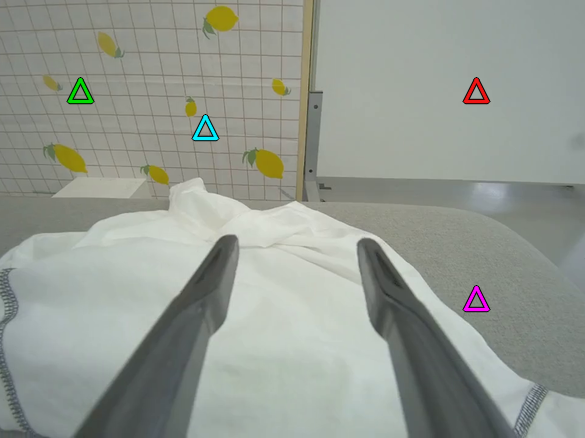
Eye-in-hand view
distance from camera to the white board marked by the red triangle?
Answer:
0.929 metres
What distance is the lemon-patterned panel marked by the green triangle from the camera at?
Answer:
0.761 metres
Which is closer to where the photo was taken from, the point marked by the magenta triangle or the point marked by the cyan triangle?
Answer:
the point marked by the magenta triangle
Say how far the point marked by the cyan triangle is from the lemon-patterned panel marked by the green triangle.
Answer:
0.334 metres
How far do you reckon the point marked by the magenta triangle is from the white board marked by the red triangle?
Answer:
0.902 metres
